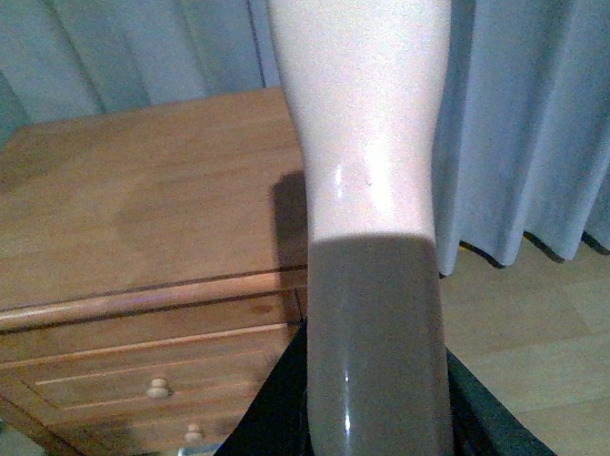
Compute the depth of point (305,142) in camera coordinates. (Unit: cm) 9
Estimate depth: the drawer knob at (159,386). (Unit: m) 0.56
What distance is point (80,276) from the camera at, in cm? 46
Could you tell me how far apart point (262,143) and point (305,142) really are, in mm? 533
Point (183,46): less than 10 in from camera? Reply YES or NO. NO
